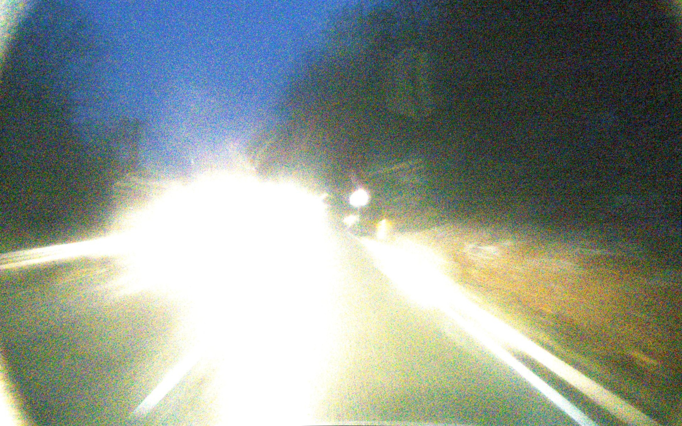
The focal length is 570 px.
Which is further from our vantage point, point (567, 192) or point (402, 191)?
point (402, 191)

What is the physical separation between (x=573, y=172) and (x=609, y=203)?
6.43 m

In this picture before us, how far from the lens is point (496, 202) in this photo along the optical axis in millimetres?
24422

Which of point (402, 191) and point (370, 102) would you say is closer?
point (370, 102)

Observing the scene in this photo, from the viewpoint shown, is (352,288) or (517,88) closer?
(352,288)

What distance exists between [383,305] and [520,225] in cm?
723

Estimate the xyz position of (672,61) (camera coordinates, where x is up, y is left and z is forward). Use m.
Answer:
(2.79, -6.45, 11.36)

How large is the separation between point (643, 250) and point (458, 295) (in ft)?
10.7

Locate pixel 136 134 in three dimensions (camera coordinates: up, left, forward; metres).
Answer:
(3.60, 10.60, 28.93)

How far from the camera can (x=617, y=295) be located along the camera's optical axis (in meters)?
7.40

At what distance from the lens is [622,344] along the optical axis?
20.4 feet

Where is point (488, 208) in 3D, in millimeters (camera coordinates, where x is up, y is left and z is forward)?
(51, -5990, 24230)

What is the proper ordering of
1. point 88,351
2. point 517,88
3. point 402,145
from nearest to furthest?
point 88,351 < point 517,88 < point 402,145

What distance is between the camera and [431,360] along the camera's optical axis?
621 cm

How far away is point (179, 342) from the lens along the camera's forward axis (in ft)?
21.9

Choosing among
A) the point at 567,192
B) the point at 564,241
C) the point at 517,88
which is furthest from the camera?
the point at 517,88

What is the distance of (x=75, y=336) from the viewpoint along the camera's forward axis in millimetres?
7065

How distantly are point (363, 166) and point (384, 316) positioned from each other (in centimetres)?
4488

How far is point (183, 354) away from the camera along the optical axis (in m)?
6.39

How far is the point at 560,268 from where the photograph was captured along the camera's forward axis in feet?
33.0

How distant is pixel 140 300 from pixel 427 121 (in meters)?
21.7

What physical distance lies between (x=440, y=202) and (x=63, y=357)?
47046 mm

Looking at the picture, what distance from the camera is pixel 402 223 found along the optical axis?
5061cm
